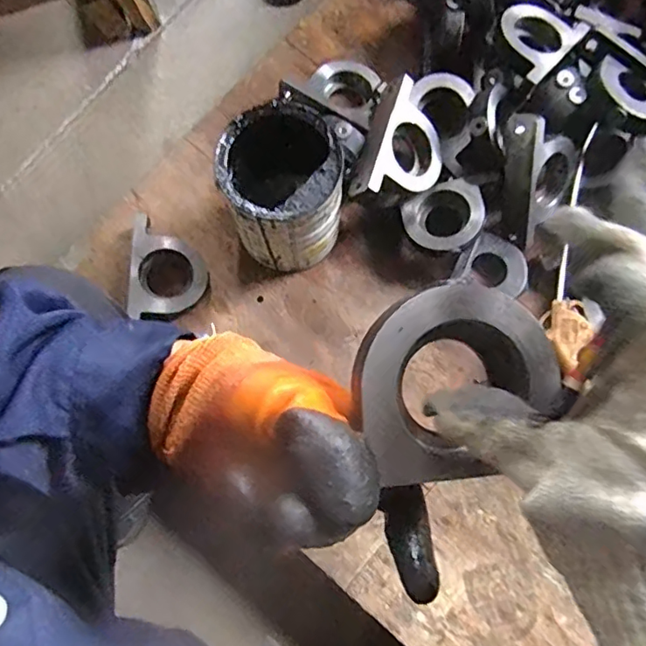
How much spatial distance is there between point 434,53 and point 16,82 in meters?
0.63

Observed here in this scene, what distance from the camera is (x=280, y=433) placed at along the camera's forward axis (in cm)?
23.1

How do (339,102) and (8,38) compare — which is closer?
(339,102)

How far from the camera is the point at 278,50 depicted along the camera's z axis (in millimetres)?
771

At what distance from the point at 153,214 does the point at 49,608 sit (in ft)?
1.86

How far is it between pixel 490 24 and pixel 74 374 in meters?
0.65

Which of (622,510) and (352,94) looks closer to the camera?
(622,510)

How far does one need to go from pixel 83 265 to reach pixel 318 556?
454mm

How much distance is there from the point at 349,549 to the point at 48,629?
1.446 feet

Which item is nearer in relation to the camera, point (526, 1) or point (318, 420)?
point (318, 420)

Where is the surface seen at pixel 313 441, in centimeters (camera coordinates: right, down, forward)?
(-0.4, 4.8, 22.2)

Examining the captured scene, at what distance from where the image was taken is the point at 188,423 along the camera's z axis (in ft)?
0.84

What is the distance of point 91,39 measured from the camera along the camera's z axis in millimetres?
902

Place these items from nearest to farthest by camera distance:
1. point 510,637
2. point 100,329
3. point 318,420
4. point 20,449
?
point 318,420 → point 20,449 → point 100,329 → point 510,637

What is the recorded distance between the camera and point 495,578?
0.61 meters

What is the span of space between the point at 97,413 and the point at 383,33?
71.1 cm

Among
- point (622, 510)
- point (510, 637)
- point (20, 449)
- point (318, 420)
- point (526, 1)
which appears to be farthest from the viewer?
point (526, 1)

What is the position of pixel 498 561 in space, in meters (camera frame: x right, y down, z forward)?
(0.197, 0.269, 0.613)

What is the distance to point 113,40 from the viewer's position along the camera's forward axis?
3.003 ft

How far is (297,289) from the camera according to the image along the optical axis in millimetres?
698

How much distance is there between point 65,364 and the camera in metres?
0.26

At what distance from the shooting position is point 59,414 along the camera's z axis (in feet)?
0.85

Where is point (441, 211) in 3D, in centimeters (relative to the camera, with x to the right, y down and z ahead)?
(13.9, -12.9, 66.0)
